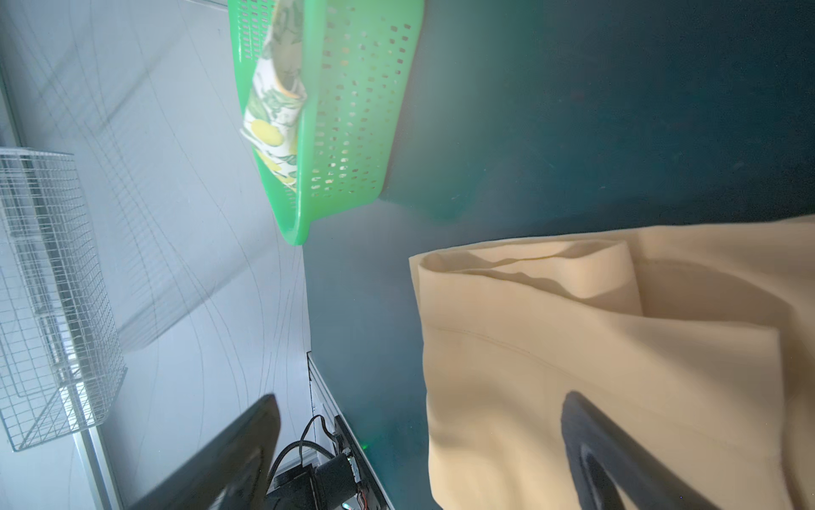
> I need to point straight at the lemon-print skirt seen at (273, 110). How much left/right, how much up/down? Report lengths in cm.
8.1 left, then 8.0 up
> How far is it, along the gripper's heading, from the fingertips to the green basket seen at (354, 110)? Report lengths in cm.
18.0
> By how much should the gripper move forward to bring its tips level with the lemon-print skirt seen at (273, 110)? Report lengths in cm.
12.0
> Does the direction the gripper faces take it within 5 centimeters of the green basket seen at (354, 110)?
No.
